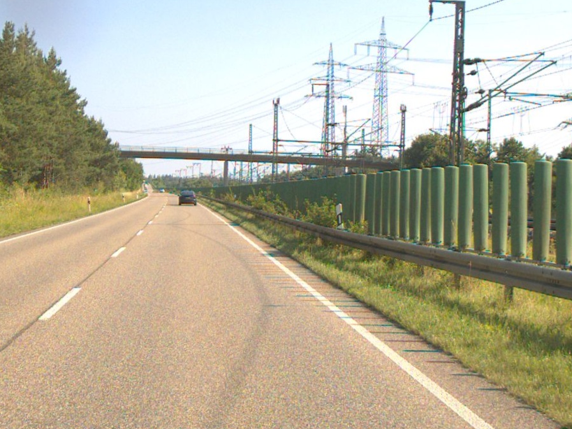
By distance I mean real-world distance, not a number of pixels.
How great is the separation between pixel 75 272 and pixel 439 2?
33.8 meters

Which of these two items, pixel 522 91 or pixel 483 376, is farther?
pixel 522 91

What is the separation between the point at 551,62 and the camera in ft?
161

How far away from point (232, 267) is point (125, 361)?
1184 centimetres

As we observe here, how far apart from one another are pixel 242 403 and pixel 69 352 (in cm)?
268

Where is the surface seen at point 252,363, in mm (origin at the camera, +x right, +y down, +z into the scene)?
(-308, 1283, 9334)

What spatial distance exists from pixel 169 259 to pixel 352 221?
4338 mm

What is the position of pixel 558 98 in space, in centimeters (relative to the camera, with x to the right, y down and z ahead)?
(1275, -520, 4916)

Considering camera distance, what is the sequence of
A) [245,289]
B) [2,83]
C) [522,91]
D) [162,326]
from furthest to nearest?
[2,83], [522,91], [245,289], [162,326]

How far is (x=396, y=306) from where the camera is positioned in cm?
1320

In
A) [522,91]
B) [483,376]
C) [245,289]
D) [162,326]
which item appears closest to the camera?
[483,376]

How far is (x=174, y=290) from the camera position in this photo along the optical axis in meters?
15.9

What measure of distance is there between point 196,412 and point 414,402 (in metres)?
1.64

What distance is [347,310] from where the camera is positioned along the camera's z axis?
1381 centimetres

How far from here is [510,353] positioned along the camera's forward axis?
9708mm

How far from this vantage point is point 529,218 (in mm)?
13852

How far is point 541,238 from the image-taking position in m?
13.2

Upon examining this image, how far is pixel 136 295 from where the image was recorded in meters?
15.1

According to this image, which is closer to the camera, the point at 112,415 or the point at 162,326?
the point at 112,415

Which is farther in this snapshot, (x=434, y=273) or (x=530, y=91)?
(x=530, y=91)

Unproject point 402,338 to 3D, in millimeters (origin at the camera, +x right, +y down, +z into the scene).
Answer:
(1238, 1256, 11151)

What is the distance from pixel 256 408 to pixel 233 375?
4.25 ft

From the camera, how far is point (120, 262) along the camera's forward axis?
860 inches
